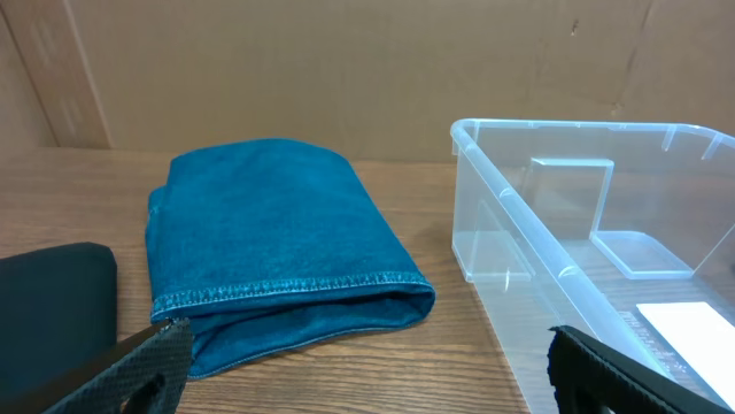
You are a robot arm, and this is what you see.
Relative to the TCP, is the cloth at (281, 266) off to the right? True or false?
False

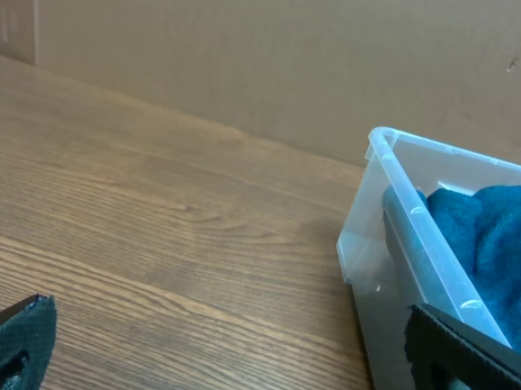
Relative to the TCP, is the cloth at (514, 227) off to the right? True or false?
True

